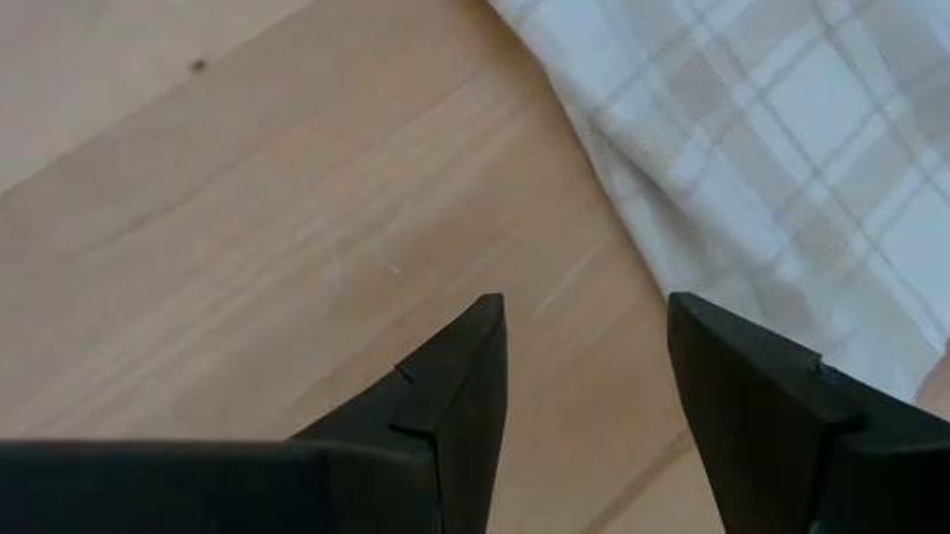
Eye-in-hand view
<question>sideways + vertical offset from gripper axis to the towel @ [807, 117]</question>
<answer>right: 9.0cm, up: 2.2cm</answer>
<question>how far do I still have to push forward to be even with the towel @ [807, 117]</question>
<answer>11.1cm</answer>
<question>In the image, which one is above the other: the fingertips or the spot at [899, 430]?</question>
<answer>the fingertips</answer>
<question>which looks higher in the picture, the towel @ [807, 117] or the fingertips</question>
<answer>the towel @ [807, 117]</answer>
